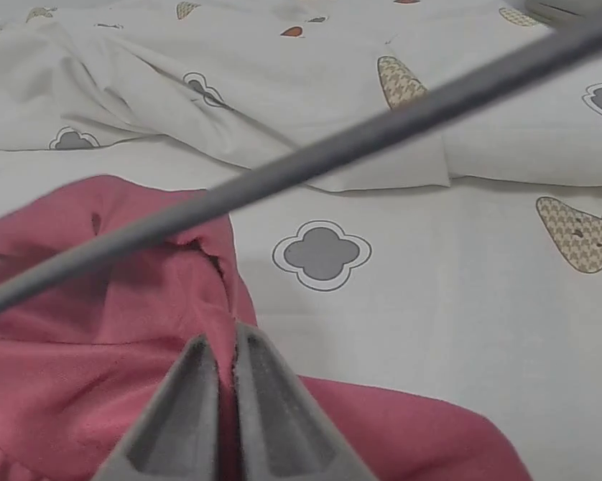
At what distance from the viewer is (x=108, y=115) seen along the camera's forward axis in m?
0.265

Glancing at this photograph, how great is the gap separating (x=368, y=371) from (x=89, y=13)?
732 millimetres

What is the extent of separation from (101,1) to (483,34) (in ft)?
2.558

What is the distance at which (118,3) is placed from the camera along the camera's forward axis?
0.570 meters

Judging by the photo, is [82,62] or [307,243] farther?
[82,62]

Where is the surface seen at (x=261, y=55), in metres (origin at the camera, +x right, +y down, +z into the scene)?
(-0.025, -0.129, 0.240)

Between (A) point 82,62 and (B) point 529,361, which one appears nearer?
(B) point 529,361

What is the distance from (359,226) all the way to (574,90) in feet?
0.546

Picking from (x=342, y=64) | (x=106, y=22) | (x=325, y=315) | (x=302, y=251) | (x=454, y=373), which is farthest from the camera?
(x=106, y=22)

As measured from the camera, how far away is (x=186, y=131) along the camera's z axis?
0.798 ft

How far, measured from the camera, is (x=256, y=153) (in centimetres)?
23.3

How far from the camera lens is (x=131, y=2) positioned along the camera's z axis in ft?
1.784

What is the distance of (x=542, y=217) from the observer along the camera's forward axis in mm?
204

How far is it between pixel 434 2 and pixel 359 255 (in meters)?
0.401

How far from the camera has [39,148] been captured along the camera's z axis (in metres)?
0.273

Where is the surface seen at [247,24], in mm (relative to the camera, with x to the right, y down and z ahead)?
(-58, -252, 385)

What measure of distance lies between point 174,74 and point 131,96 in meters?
0.040

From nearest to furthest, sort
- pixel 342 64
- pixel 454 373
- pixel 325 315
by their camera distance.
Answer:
pixel 454 373
pixel 325 315
pixel 342 64

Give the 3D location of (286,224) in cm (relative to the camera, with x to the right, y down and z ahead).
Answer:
(-0.8, -0.9, 21.0)

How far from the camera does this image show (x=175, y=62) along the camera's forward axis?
24.4cm

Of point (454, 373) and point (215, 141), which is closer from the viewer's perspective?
point (454, 373)

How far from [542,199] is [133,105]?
11.32 inches

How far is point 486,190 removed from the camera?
225 millimetres
